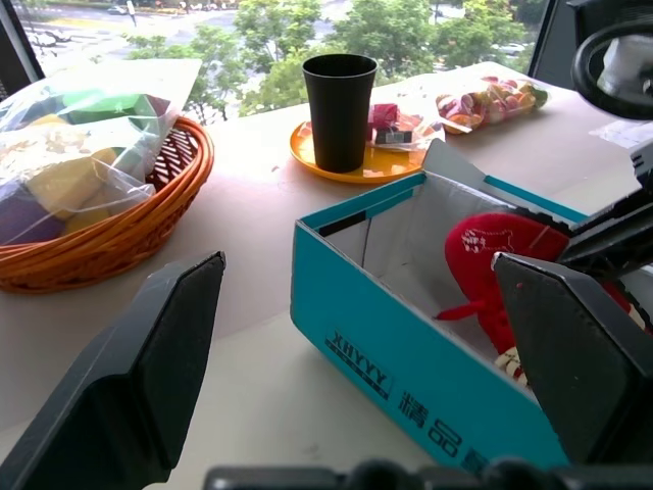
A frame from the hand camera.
* **camera depth of the shoebox at x=409, y=398:** 8.3 inches.
* **point-to-point distance pixel x=365, y=412–the shoebox at x=409, y=398:** 2.0 inches.
* **range pixel x=282, y=345 to pixel x=124, y=80:** 12.7 inches.
* **closer: pixel x=294, y=328 or pixel x=402, y=340:** Pixel x=402, y=340.
* **closer to viewer pixel x=282, y=345 vs pixel x=197, y=174:** Pixel x=282, y=345.
* **deeper object, pixel x=124, y=80 vs pixel x=365, y=412:** Pixel x=124, y=80.
* **estimated depth of pixel x=462, y=373:** 7.0 inches.
